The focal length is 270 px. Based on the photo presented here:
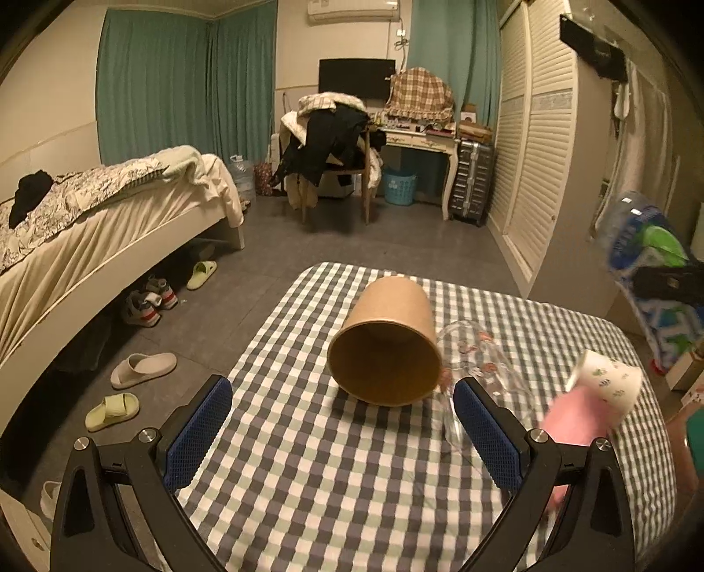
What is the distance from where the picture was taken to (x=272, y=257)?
145.4cm

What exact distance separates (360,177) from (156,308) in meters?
1.879

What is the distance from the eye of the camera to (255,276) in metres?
1.294

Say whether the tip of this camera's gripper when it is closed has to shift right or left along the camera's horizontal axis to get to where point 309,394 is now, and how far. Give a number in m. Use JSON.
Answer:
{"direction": "left", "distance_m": 0.027}

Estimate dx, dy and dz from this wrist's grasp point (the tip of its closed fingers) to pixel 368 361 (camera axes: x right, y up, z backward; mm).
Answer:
(24, -19, -105)

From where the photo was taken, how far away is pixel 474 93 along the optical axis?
5.409 ft

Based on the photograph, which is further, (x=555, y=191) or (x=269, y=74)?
(x=269, y=74)

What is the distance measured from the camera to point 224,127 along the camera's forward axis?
8.410 feet

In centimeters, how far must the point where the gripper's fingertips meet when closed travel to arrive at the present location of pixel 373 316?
5.6

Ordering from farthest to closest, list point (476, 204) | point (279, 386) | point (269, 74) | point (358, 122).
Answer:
point (269, 74), point (476, 204), point (358, 122), point (279, 386)

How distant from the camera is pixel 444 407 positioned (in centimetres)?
20.6

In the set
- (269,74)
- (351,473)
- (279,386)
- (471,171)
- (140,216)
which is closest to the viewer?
(351,473)

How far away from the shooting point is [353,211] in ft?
6.765

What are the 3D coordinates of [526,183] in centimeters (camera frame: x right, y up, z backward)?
(115.0, 73.7, -129.2)

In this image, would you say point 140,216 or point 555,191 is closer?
point 140,216

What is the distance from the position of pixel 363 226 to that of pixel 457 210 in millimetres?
850

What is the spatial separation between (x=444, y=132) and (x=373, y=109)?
29.18 inches

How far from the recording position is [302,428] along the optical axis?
189 mm

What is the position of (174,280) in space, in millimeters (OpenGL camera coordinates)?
(-902, 114, -1249)

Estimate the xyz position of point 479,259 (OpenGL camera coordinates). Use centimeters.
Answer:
(85.8, 26.3, -153.2)

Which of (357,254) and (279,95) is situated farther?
(279,95)

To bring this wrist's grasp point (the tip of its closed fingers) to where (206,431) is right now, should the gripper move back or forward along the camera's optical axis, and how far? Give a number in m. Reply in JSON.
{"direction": "back", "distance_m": 0.053}

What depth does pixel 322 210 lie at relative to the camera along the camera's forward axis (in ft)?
6.785

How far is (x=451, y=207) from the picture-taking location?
2010mm

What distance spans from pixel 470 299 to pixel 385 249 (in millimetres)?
1279

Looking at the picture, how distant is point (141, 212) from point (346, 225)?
1.332 m

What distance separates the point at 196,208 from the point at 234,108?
2.348 meters
